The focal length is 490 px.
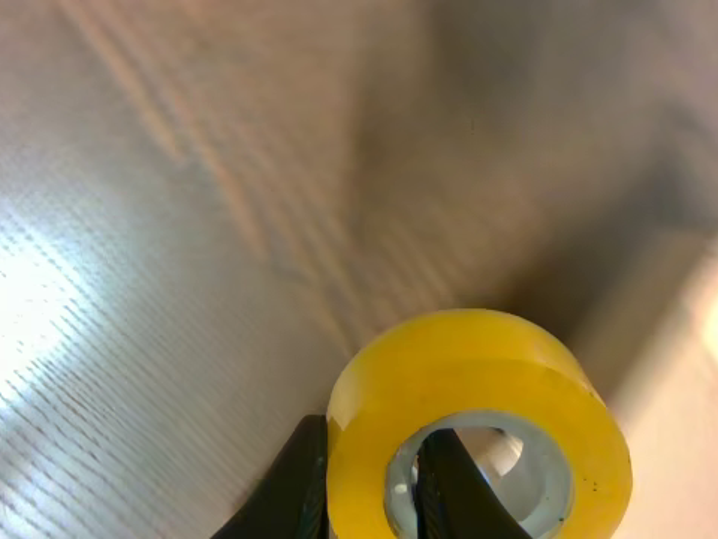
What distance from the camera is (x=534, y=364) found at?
3.22 inches

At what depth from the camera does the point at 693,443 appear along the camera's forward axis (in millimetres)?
258

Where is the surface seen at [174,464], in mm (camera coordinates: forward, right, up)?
(255, -97, -102)

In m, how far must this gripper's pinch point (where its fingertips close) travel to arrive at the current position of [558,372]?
0.039

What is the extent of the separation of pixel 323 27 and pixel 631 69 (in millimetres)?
188

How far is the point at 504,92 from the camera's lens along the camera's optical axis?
0.265 metres

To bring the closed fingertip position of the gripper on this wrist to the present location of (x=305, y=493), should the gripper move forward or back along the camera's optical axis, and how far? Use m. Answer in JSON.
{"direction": "back", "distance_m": 0.029}

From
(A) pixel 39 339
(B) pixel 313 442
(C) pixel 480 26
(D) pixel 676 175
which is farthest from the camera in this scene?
(D) pixel 676 175

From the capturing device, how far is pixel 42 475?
0.238 metres

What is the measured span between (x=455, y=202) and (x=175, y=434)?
194 mm

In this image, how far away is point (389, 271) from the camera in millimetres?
267

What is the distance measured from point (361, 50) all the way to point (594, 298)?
21.1cm

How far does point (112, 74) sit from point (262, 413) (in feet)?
0.588

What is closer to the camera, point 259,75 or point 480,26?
point 259,75

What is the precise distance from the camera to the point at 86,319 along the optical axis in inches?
9.02

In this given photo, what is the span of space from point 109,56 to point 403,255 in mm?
167

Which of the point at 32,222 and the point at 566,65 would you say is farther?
the point at 566,65

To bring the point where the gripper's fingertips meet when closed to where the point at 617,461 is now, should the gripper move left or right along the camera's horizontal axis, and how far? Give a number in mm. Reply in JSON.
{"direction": "right", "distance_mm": 47}

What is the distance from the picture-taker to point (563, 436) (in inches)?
3.35

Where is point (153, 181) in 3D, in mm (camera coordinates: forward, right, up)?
(225, -95, 40)

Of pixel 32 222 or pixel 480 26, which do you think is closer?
pixel 32 222

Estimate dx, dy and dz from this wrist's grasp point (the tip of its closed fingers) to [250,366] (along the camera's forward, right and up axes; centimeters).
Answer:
(16.1, -5.8, -1.7)

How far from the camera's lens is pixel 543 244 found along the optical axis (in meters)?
0.292

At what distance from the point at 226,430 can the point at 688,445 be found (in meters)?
0.250

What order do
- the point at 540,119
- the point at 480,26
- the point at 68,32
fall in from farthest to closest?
the point at 540,119 → the point at 480,26 → the point at 68,32

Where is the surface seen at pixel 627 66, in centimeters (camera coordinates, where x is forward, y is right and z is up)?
(28.4, 16.0, 12.1)

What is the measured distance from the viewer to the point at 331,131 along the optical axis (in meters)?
0.244
